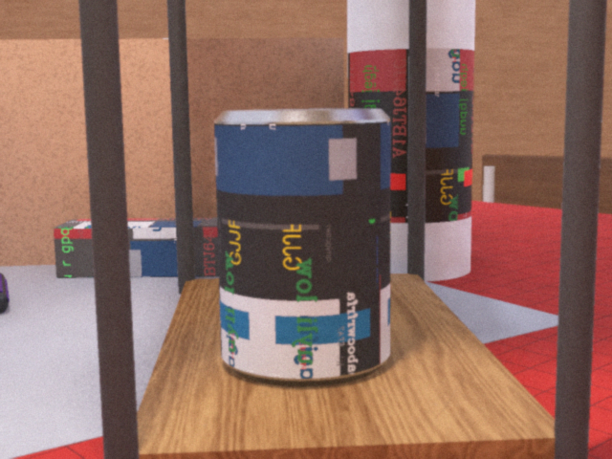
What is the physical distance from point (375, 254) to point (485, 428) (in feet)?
0.270

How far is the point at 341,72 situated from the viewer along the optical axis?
63.6 centimetres

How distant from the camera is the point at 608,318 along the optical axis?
0.460 metres

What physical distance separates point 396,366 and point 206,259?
25.4 centimetres

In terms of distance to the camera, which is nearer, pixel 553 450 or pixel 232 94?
pixel 553 450

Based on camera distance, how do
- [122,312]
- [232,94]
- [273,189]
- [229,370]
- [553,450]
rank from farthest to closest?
1. [232,94]
2. [229,370]
3. [273,189]
4. [553,450]
5. [122,312]

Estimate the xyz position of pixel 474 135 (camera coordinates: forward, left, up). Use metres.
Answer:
(3.606, -0.741, 0.413)

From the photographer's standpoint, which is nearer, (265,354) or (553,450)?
(553,450)

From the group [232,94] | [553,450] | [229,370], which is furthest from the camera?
[232,94]

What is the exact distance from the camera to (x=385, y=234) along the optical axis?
1.111 ft

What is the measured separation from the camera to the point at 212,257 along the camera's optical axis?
22.83 inches

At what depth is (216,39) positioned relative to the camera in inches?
24.50

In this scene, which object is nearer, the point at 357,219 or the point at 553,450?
the point at 553,450

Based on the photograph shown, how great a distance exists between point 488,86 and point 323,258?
342.0 cm

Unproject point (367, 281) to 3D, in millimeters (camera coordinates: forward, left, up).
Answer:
(330, -25, -21)

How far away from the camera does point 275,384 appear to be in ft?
1.090

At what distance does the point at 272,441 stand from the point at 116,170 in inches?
4.12

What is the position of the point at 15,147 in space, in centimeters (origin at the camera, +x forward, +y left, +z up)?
(61.9, 21.8, 6.2)

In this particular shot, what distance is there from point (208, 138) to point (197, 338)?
0.263 m

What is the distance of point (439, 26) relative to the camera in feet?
1.752

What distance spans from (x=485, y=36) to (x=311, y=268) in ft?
11.244

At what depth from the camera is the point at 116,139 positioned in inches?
9.82

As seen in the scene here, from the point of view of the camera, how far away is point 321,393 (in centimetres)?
32.3
